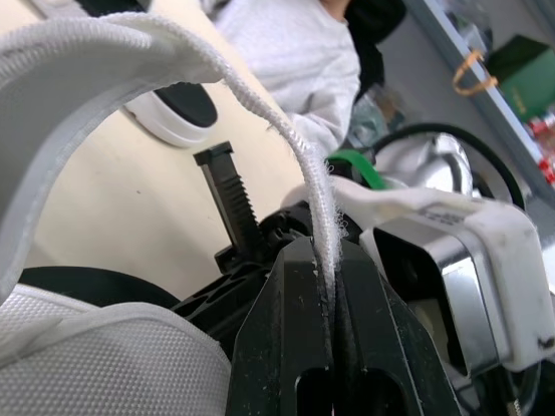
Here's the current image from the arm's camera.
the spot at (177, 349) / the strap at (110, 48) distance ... 7.0 cm.
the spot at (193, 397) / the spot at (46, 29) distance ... 8.1 cm.
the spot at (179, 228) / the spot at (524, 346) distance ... 19.7 cm.
